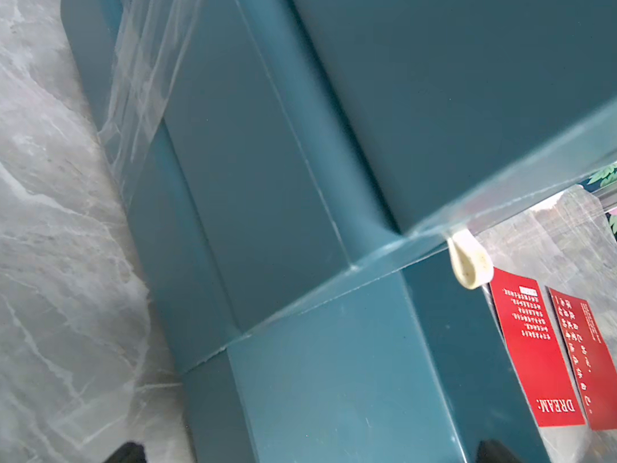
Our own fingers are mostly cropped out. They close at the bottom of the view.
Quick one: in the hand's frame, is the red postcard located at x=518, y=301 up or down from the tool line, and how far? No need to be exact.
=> The gripper should go 0.14 m down.
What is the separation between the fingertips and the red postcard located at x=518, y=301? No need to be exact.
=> My estimate: 0.37 m.
